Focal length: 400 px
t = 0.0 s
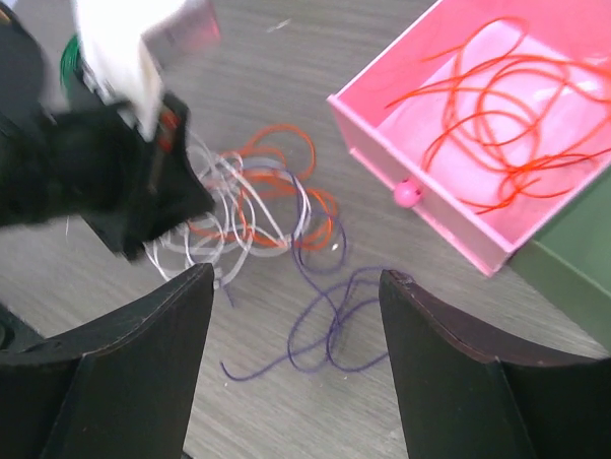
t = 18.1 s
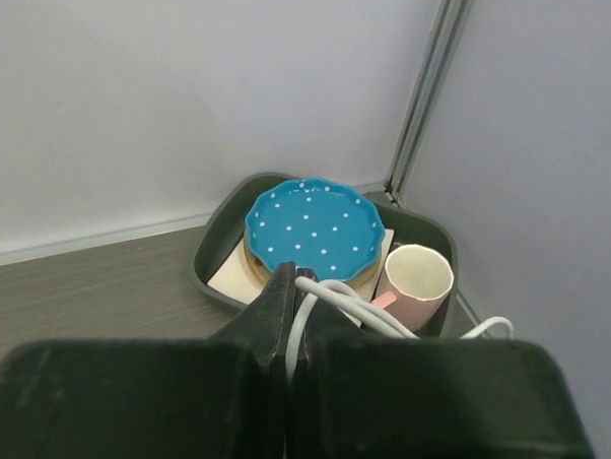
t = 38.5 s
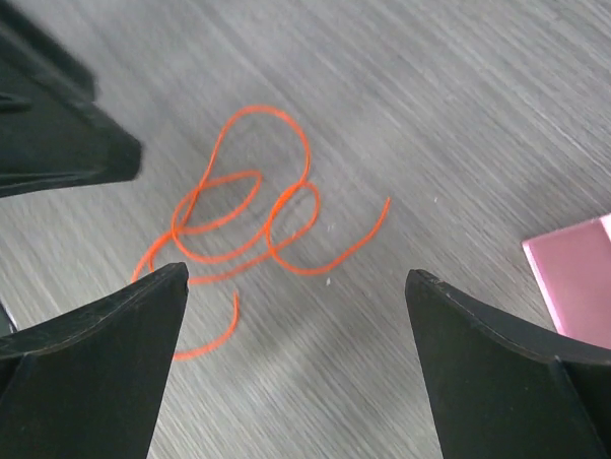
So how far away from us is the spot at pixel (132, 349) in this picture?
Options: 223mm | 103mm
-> 103mm
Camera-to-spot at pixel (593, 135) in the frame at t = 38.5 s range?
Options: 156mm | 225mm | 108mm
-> 225mm
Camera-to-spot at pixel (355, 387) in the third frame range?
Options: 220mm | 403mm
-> 220mm
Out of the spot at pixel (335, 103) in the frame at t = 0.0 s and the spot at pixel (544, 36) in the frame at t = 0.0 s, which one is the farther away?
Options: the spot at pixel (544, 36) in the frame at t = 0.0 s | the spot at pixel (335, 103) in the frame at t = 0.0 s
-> the spot at pixel (544, 36) in the frame at t = 0.0 s
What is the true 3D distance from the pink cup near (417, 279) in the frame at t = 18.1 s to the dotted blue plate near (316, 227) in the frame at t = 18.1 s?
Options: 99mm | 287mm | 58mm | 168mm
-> 168mm
